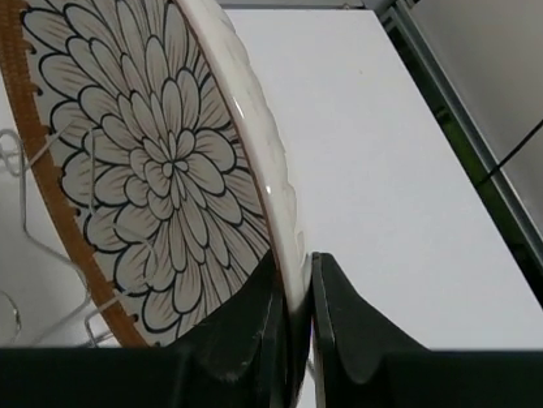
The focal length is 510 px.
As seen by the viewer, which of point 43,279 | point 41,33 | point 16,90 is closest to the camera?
point 41,33

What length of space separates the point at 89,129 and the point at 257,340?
0.541 ft

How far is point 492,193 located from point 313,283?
2.340 ft

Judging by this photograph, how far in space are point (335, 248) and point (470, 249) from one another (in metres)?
0.183

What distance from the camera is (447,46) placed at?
760 mm

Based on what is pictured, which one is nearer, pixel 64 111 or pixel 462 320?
pixel 64 111

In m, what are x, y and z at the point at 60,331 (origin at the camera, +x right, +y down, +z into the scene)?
(-0.108, 0.066, 0.272)

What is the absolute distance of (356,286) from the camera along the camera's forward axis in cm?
40.4

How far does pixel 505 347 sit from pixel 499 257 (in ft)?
0.327

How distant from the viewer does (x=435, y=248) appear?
0.480 metres

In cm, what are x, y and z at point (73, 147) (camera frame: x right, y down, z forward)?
(-8.6, -2.5, 22.9)

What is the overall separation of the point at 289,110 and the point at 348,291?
353 mm

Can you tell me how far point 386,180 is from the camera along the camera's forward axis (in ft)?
1.577

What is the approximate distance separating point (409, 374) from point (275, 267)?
0.292 ft

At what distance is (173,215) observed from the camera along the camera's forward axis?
0.207 m

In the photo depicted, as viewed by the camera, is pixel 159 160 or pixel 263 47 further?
pixel 263 47

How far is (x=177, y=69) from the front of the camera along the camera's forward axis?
0.550 ft

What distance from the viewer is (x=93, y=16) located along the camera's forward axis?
0.183m

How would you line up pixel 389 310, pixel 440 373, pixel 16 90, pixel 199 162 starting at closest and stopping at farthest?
pixel 440 373 → pixel 199 162 → pixel 16 90 → pixel 389 310

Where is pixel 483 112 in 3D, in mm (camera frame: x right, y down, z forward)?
(319, -137, 745)

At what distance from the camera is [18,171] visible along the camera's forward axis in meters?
0.294

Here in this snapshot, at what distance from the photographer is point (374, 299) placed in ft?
1.342

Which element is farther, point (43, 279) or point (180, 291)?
point (43, 279)
